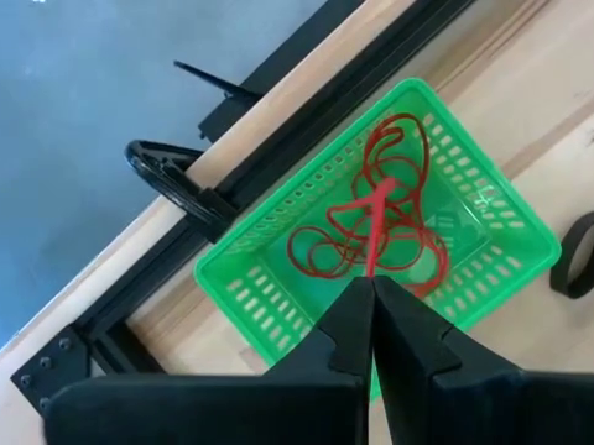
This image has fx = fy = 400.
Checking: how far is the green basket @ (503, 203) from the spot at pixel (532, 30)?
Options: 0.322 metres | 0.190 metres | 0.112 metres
0.112 metres
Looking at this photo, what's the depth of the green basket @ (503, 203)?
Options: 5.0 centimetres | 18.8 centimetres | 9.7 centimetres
18.8 centimetres
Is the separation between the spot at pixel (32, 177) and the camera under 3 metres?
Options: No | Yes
Yes
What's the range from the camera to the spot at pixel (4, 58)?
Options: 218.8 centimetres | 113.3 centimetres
113.3 centimetres
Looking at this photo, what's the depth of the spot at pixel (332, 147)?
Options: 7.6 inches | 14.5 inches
7.6 inches
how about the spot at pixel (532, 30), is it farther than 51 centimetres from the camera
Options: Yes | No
No
